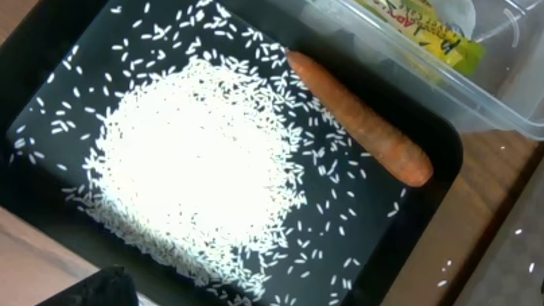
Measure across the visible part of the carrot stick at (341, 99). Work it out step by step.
Real span ≈ 12.8 cm
Opposite edges: (290, 51), (426, 180)
Span in the image = √((426 - 290)² + (180 - 51)²) = 187 px
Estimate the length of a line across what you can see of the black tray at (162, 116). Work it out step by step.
Real span ≈ 27.9 cm
Opposite edges: (18, 27), (400, 265)
Span in the image = √((400 - 18)² + (265 - 27)²) = 450 px
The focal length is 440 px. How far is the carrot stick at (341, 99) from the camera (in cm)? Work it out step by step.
Depth = focal length × real span / span in the image = 440 × 12.8 / 187 = 30.1 cm
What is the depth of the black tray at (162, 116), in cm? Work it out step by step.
Depth = focal length × real span / span in the image = 440 × 27.9 / 450 = 27.3 cm
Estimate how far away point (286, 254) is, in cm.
29.8
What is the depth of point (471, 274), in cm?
31.7
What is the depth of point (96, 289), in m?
0.082
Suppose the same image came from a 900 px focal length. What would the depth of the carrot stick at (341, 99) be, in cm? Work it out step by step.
Depth = focal length × real span / span in the image = 900 × 12.8 / 187 = 61.6 cm
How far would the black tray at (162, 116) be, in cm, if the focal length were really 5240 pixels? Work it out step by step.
Depth = focal length × real span / span in the image = 5240 × 27.9 / 450 = 324.9 cm
